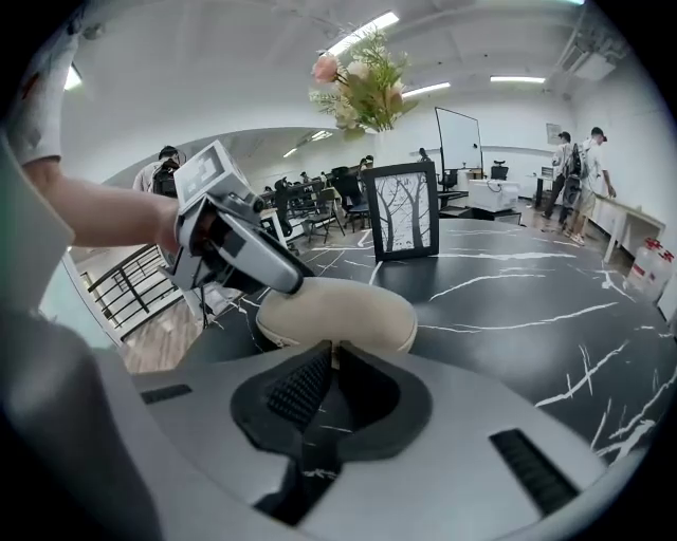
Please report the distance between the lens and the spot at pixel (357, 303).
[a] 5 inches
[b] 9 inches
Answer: [a] 5 inches
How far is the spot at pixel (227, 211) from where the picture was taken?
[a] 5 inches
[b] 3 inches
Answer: [a] 5 inches
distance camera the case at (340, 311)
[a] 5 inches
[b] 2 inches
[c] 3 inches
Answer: [a] 5 inches
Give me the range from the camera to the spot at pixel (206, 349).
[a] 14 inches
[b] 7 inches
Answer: [b] 7 inches
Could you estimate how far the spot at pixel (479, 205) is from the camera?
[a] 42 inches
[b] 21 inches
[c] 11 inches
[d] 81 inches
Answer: [a] 42 inches
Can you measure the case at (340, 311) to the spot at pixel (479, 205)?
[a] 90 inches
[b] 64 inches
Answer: [b] 64 inches
